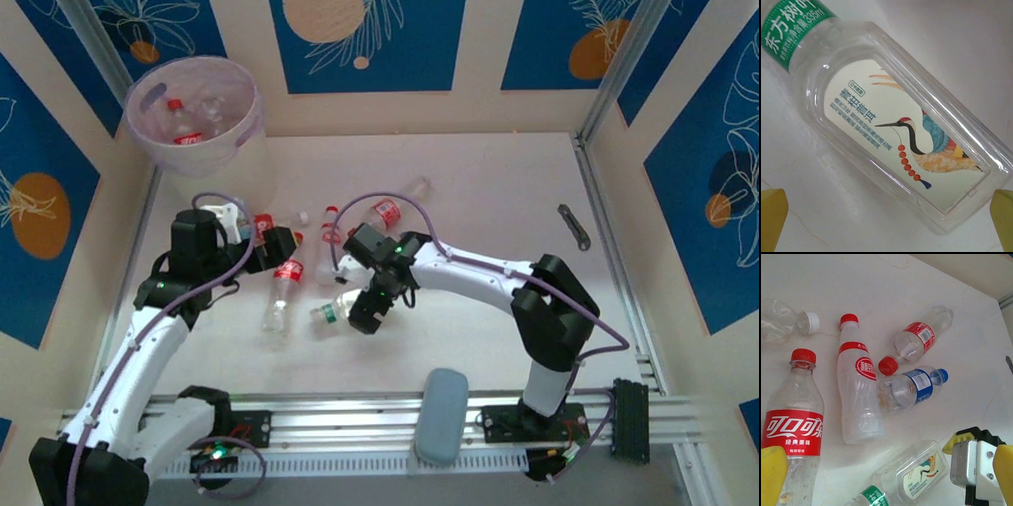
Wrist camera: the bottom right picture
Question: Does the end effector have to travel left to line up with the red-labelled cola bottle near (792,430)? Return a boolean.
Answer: True

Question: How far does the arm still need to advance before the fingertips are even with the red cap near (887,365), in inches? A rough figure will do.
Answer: 9 in ahead.

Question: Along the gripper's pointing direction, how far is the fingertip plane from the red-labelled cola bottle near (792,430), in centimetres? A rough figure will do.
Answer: 10 cm along the approach axis.

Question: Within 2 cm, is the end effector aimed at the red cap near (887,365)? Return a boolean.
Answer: False

